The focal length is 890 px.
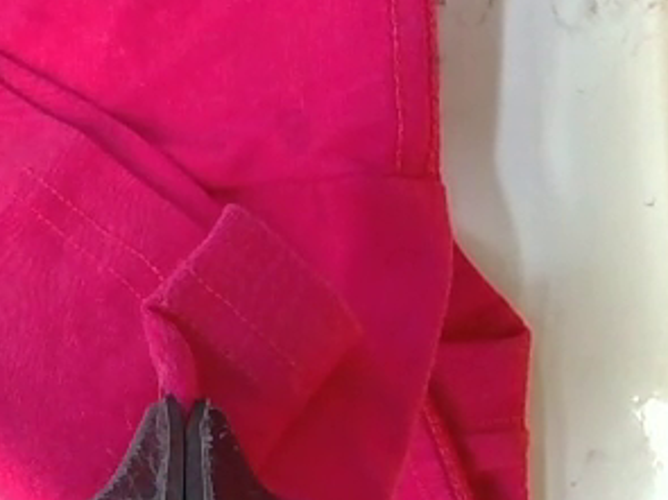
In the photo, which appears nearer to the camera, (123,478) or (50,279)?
(123,478)

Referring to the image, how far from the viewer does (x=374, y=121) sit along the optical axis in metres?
0.209

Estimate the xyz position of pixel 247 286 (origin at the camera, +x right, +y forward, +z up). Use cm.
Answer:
(-1.8, 18.2, -0.8)

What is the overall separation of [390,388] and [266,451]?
0.119ft

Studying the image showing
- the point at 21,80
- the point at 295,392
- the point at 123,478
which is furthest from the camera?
the point at 21,80

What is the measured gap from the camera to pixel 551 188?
210 mm

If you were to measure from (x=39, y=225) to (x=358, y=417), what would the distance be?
0.095m

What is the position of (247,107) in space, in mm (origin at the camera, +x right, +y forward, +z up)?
(-22, 219, 35)

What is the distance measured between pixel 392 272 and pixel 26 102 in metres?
0.108

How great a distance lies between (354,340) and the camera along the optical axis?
0.196 m

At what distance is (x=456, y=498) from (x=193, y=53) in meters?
0.125

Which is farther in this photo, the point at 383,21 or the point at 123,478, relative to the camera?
the point at 383,21

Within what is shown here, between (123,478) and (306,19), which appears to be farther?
(306,19)

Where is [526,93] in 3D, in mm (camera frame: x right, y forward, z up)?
(43, 213, 35)

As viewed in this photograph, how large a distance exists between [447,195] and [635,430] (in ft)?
0.219

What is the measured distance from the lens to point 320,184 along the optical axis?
0.211 meters

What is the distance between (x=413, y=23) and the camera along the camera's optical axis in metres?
0.209

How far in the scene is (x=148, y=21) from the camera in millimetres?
225

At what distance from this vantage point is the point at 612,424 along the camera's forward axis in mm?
204

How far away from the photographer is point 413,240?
8.10 inches

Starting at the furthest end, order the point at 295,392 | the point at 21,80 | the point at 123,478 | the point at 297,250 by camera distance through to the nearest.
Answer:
the point at 21,80 → the point at 297,250 → the point at 295,392 → the point at 123,478

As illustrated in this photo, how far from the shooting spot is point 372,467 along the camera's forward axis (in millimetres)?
192

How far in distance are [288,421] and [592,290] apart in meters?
0.076
